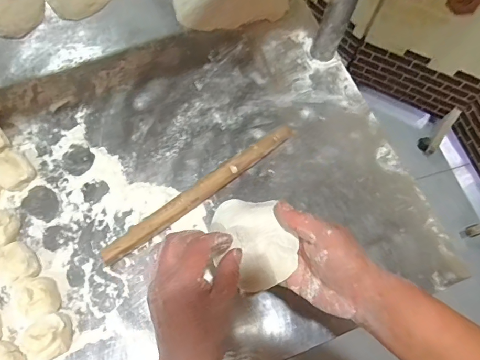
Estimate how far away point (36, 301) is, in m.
0.47
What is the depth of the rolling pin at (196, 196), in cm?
55.4
